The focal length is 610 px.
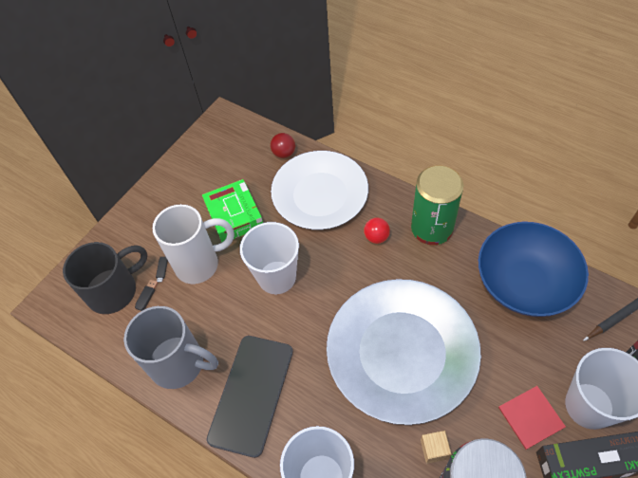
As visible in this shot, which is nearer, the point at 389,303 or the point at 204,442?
the point at 204,442

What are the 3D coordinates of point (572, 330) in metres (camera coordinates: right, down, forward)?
(0.357, 0.129, 0.849)

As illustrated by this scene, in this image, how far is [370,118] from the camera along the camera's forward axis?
2.19 m

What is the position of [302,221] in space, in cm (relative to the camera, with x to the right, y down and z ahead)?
(-2.6, -2.8, 95.6)

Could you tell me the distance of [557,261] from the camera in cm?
89.3

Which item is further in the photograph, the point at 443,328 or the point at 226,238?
the point at 226,238

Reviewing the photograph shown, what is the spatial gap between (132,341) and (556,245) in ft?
2.02

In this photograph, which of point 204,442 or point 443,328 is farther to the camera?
point 443,328

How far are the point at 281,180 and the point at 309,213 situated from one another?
77 mm

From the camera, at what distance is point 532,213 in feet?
6.35

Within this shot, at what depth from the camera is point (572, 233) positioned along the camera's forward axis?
6.188ft

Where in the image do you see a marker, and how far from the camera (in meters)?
(617, 317), 0.841 meters

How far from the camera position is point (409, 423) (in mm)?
777

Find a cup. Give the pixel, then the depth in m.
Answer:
[271, 255], 0.920 m

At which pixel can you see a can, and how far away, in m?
(436, 204), 0.839 m

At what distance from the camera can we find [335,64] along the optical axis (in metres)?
2.35

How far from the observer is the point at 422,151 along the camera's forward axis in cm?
209.6

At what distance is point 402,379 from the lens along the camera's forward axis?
32.42 inches

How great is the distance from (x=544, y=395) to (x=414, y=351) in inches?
7.11

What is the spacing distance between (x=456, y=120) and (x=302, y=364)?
1.53m

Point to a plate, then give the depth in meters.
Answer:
(319,190), 1.000 meters
